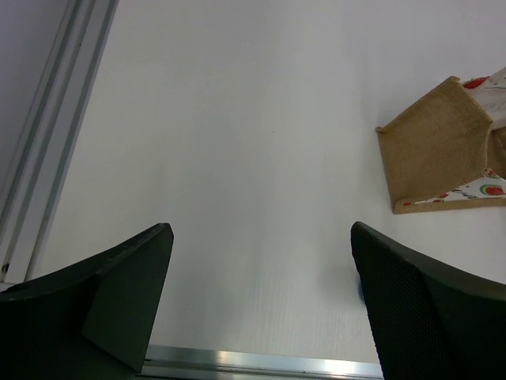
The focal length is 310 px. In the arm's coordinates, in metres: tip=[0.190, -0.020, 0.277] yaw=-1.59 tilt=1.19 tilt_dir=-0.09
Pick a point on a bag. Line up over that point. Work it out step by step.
Bag: pixel (443, 156)
Going straight down, the gripper lands at: (229, 267)
Offset right in the picture ~ 0.253 m
Offset up in the picture ~ 0.126 m
Picture right, in the arm's axes = (cos(yaw), sin(yaw)) = (cos(-1.59), sin(-1.59)) = (-0.019, -1.000)
Picture up, in the arm's axes = (-sin(yaw), cos(yaw)) = (1.000, -0.019)
Move = offset right * picture right + offset up * picture up = 0.253 * (-0.019, -1.000) + 0.126 * (1.000, -0.019) = (0.121, -0.255) m
New position = tip + move = (0.190, -0.020) + (0.121, -0.255) = (0.311, -0.275) m
Distance to move = sqrt(0.121**2 + (-0.255)**2) = 0.282 m
Lined up to begin with (within 0.02 m)? 0.282 >= 0.02, so no
